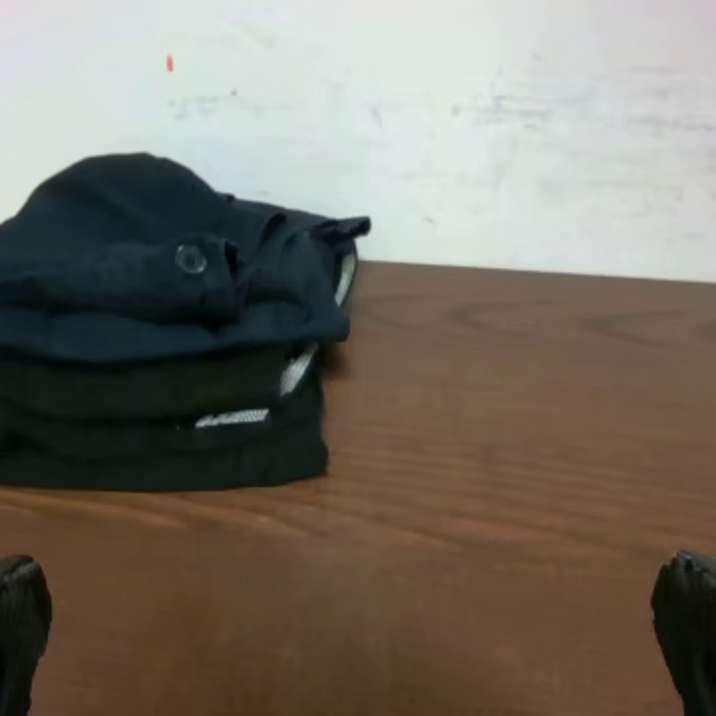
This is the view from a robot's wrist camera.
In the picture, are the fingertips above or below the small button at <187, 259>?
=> The fingertips appear below the small button at <187, 259> in the picture.
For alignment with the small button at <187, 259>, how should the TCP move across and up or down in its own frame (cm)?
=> Go 9.4 centimeters left and 3.8 centimeters down.
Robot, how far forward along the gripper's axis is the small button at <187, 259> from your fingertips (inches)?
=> 11.1 inches forward.
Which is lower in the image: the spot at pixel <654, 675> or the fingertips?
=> The spot at pixel <654, 675> is lower in the image.
